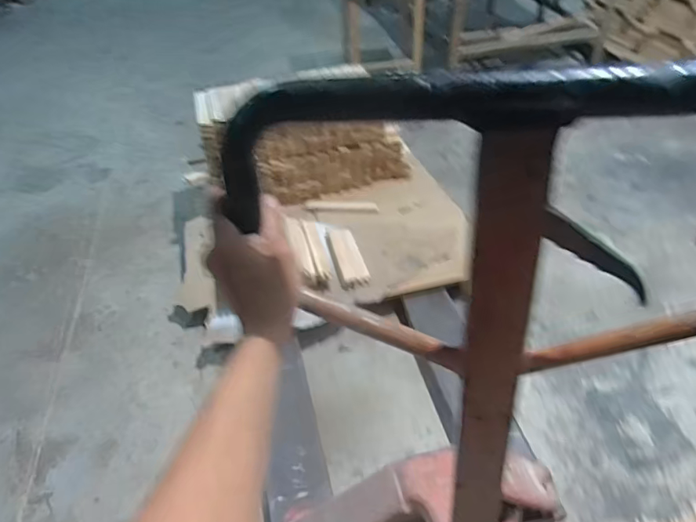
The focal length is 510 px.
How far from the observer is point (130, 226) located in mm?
2067

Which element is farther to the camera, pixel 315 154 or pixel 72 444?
pixel 315 154

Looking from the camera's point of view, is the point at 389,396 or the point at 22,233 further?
the point at 22,233

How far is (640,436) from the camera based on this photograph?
1399 millimetres

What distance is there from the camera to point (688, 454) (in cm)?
136.8

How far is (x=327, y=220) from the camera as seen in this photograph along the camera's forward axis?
1895mm

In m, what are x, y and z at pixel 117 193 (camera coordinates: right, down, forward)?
(-1.016, -0.295, 2.230)

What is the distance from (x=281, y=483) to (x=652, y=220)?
5.348ft

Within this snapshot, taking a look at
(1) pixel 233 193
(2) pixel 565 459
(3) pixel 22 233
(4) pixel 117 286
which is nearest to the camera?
(1) pixel 233 193

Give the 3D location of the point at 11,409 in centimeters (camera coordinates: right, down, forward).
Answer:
(-101.1, 44.6, 152.2)

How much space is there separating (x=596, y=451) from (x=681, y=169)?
5.281ft

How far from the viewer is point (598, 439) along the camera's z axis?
1.394 m

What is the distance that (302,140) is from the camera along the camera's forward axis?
74.54 inches

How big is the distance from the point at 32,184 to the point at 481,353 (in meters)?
2.602

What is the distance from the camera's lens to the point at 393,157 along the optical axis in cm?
201.4

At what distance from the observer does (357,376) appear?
5.018 feet

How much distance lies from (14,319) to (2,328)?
50 mm

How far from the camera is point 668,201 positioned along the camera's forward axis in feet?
6.577

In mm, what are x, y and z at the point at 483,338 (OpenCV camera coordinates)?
(107, 61, 398)

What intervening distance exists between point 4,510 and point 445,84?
1.605m

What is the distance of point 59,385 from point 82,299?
0.375 m

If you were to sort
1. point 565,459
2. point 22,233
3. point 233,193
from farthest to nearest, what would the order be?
point 22,233, point 565,459, point 233,193

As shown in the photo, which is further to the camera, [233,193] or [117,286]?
[117,286]
